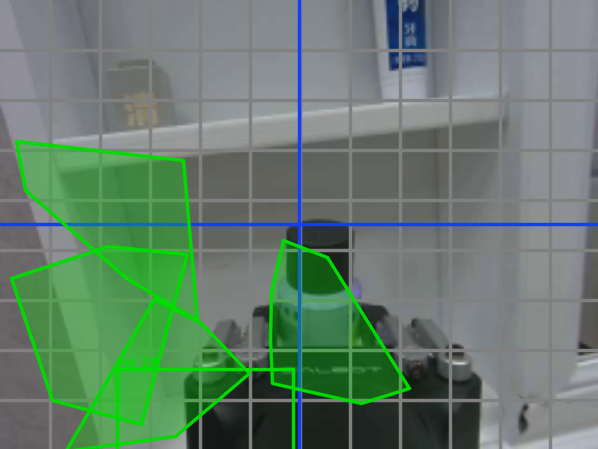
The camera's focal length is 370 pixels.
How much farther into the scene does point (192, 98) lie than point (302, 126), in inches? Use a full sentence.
Along the optical axis, point (192, 98) lies beyond point (302, 126) by 2.4 inches.
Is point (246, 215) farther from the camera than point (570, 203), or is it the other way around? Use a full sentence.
Of point (246, 215) and point (570, 203), the more distant from the viewpoint is point (246, 215).
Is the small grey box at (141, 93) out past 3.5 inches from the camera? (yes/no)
Yes
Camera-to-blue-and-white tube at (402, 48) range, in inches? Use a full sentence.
The blue-and-white tube at (402, 48) has a depth from the camera of 9.4 inches.
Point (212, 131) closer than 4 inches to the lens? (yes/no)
No
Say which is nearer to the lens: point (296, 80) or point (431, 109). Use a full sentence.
Out of point (296, 80) and point (431, 109), closest to the camera is point (431, 109).
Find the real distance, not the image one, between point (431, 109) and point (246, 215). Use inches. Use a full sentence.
The distance from point (431, 109) to point (246, 215) is 6.1 inches.
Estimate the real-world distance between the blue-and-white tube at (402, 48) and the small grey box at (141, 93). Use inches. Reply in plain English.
Straight-line distance, the blue-and-white tube at (402, 48) to the small grey box at (141, 93): 6.6 inches.
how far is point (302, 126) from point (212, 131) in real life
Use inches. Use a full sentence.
The distance from point (212, 131) to point (302, 126) is 1.9 inches.
